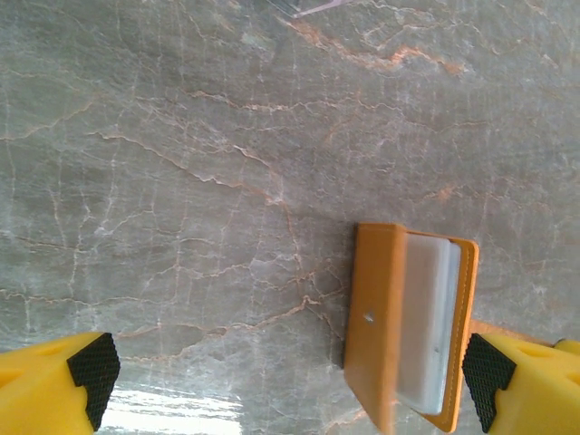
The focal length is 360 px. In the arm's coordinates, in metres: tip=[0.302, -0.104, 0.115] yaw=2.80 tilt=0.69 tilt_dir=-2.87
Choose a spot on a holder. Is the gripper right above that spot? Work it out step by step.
Holder: pixel (373, 317)
Where the gripper would land: (176, 275)
Offset right in the image ≈ 0.106 m
Offset up in the image ≈ -0.035 m
Image right, in the arm's axes = (cos(yaw), sin(yaw)) = (cos(2.80), sin(2.80)) = (-0.942, 0.335)
Image up, in the arm's axes = (-sin(yaw), cos(yaw)) = (-0.335, -0.942)
Move = offset right · image right + offset up · image up = 0.106 · (-0.942, 0.335) + (-0.035) · (-0.335, -0.942) = (-0.088, 0.068) m
Target = tip + move = (0.302, -0.104) + (-0.088, 0.068) = (0.214, -0.036) m
Distance to move = √((-0.088)² + 0.068²) = 0.111 m
Lined up (within 0.02 m)? 0.111 ≥ 0.02, so no
